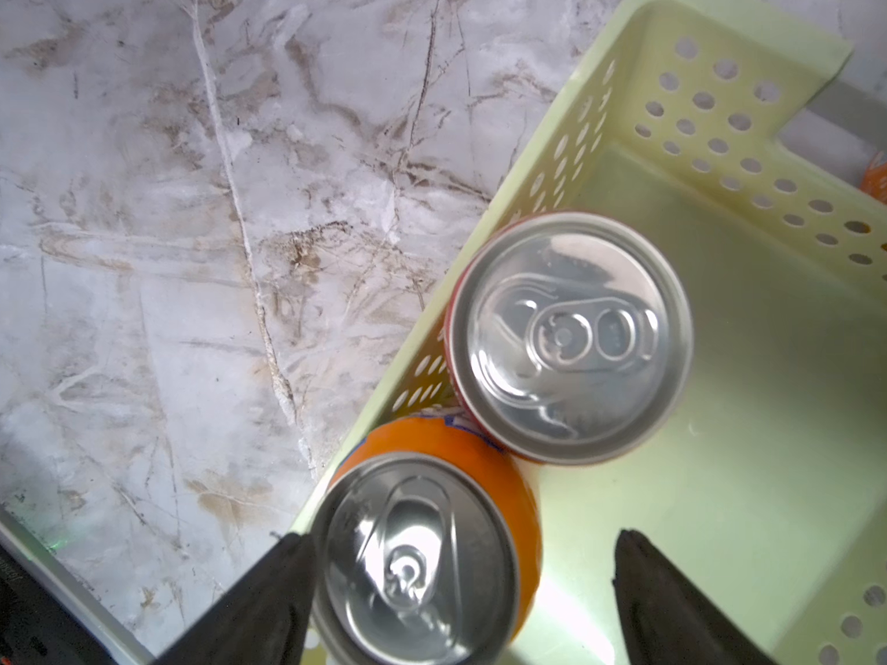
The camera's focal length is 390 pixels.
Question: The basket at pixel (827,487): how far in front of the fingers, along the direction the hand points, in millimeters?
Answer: About 69 millimeters.

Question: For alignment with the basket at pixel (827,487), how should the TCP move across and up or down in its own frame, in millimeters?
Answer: It's 166 millimeters to the right and 53 millimeters down in the gripper's frame.

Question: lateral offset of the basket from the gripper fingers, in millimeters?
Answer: Estimate: 166 millimeters to the right.

